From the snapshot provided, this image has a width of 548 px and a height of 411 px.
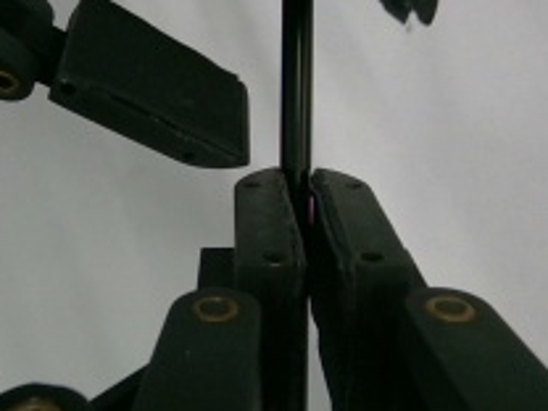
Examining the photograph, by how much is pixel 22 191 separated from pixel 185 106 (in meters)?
0.102

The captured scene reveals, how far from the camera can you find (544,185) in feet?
0.568

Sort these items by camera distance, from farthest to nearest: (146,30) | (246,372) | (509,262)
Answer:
(509,262) → (146,30) → (246,372)

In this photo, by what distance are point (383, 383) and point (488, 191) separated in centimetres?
11.2

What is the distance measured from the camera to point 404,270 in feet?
0.242

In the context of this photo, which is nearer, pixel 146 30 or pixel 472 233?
pixel 146 30

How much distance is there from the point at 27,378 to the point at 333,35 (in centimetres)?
14.7

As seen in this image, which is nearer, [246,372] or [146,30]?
[246,372]

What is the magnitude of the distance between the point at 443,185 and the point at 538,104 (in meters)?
0.038

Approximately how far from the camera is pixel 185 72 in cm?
11.5

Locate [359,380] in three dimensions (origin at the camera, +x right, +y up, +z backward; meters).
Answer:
(0.011, -0.023, -0.077)

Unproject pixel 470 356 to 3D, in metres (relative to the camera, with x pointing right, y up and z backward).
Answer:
(0.021, -0.016, -0.062)

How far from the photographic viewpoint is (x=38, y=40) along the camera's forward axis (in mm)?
102

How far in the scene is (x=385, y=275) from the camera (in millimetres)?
73

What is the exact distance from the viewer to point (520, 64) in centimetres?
17.7

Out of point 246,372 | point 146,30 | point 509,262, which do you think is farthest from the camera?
point 509,262

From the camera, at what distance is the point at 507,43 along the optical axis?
0.584 feet

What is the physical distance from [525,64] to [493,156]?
30 millimetres

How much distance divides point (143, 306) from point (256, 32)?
0.313 feet

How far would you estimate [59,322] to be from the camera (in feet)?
0.595

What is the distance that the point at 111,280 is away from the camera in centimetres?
18.1

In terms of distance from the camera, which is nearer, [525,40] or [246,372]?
[246,372]

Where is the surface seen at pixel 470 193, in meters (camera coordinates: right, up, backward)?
(0.058, 0.004, -0.175)
